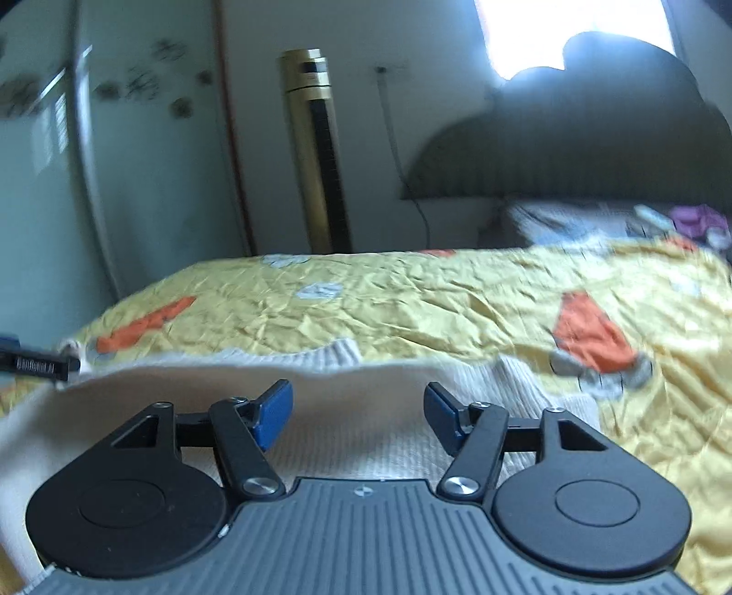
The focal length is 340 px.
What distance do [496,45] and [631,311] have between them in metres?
1.295

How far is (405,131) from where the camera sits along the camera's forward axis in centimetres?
123.1

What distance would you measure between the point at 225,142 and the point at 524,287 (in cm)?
146.6

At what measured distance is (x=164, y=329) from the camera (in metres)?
0.435

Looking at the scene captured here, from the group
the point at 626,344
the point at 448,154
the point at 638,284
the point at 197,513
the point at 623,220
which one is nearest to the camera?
the point at 197,513

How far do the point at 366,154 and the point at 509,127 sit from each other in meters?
0.596

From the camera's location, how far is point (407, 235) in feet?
4.575

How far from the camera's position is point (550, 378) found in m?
0.251

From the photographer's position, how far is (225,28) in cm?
114.2

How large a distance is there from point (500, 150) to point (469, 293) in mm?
1033

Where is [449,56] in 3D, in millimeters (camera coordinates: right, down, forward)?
(352, -999, 1059)

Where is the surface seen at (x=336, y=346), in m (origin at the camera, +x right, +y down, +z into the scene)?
(-0.021, 0.036, 0.307)

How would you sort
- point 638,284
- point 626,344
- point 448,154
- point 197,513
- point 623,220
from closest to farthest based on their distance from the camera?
point 197,513 < point 626,344 < point 638,284 < point 623,220 < point 448,154

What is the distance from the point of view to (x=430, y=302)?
16.56 inches

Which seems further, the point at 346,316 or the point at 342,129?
the point at 342,129

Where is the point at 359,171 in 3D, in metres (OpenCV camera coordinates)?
(-0.006, -0.559, 1.338)

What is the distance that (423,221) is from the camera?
135.4cm

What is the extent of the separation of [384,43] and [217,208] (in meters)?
1.005

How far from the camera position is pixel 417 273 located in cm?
52.0

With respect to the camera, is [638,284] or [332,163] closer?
[638,284]

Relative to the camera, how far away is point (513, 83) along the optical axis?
1.029 metres

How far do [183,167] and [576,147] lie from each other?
61.56 inches
